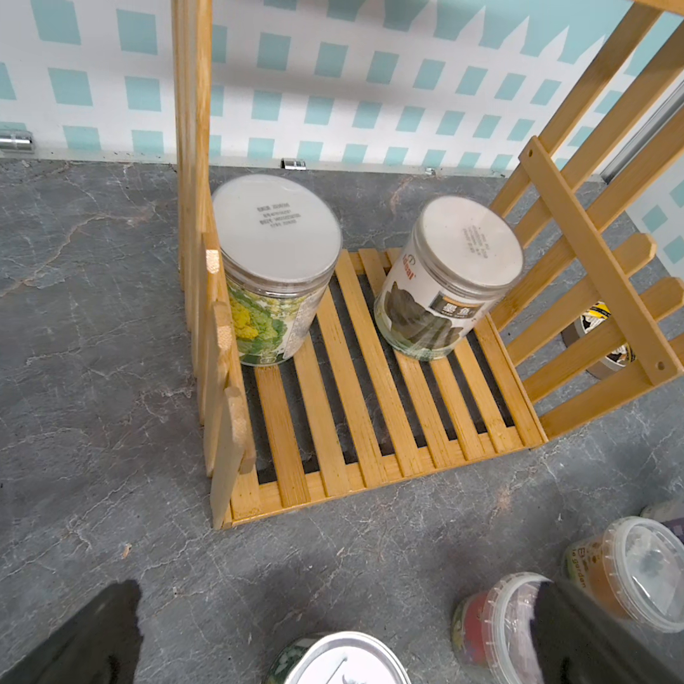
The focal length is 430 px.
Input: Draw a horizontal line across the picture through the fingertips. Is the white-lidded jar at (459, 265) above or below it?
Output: above
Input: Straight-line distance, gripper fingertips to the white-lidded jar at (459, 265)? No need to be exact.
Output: 25 centimetres
